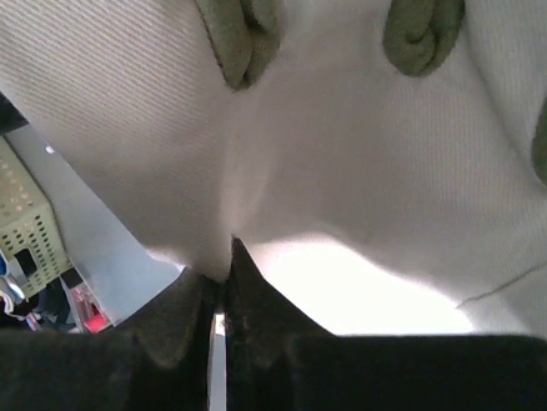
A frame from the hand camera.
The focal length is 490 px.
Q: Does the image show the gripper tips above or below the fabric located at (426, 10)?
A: below
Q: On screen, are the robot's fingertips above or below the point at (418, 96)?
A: below
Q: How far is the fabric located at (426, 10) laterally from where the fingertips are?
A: right: 3.4 centimeters
